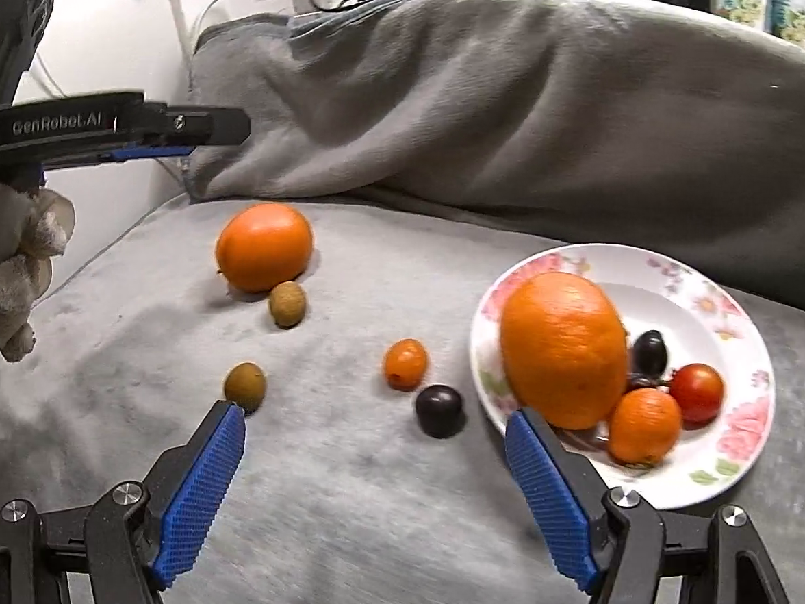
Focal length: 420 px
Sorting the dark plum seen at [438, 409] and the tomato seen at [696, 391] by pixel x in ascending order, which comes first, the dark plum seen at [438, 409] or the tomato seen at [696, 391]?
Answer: the dark plum
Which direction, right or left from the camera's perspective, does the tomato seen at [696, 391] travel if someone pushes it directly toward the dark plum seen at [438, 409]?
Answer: left
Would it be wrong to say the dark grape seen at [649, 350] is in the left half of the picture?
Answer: yes
